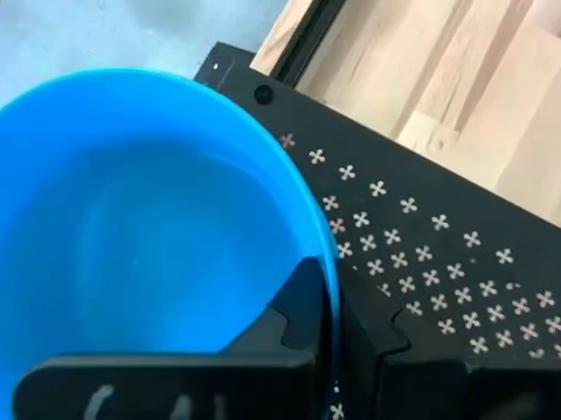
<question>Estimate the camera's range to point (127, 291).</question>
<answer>0.149m</answer>
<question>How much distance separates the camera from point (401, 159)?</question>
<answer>0.177m</answer>
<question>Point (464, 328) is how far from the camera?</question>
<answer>0.167m</answer>
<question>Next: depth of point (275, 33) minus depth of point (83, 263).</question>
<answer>0.163m</answer>
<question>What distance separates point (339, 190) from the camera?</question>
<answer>0.179m</answer>
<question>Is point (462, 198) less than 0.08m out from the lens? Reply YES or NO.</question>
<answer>NO</answer>
